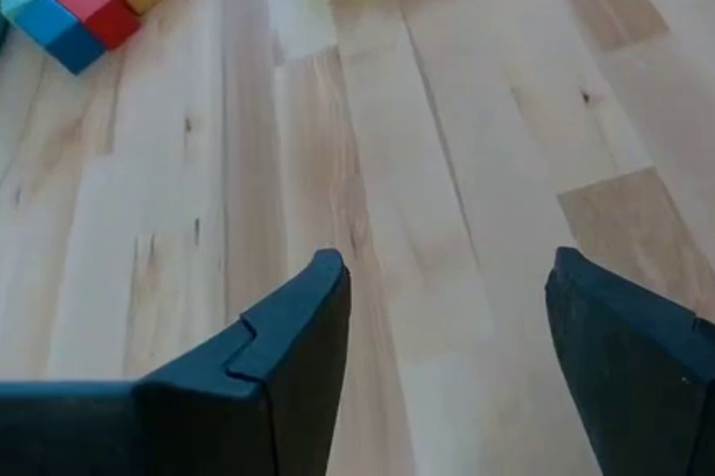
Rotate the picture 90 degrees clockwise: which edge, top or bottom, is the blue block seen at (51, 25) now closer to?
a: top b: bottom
a
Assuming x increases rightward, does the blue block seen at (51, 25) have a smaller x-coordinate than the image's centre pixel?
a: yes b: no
a
